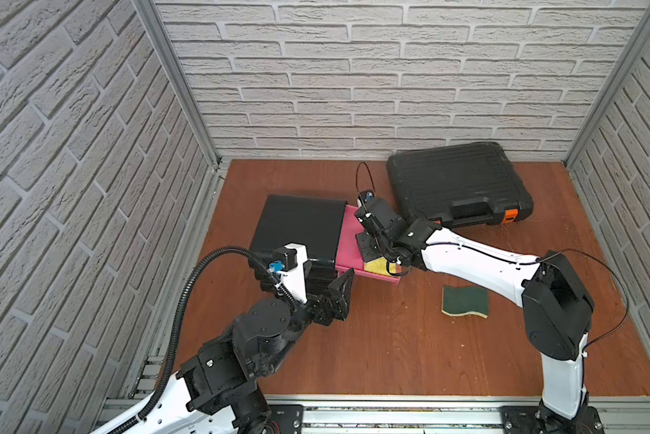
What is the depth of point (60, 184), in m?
0.649
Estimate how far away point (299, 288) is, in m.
0.595
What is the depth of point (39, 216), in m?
0.613
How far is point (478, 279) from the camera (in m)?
0.563
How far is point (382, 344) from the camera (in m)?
0.867
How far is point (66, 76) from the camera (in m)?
0.659
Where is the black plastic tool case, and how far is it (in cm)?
(467, 183), 107.6 cm
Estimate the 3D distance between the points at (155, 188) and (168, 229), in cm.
12.9
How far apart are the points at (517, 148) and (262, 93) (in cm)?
82.7
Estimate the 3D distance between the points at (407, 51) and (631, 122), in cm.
62.0
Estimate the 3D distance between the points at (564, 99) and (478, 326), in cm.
71.3
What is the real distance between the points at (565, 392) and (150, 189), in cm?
98.0
